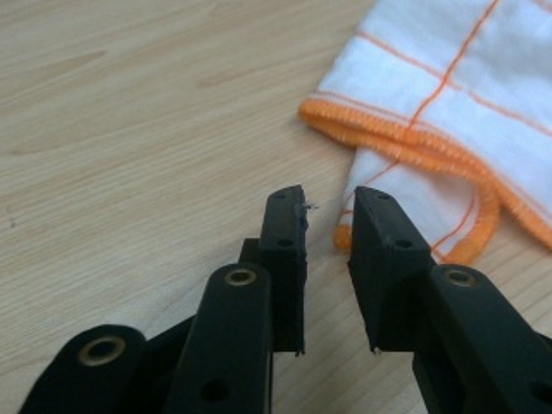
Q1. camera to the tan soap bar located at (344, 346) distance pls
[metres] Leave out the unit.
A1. no tan soap bar in this image

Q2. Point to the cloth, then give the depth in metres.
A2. (513, 95), 0.160 metres

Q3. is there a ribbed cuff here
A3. no

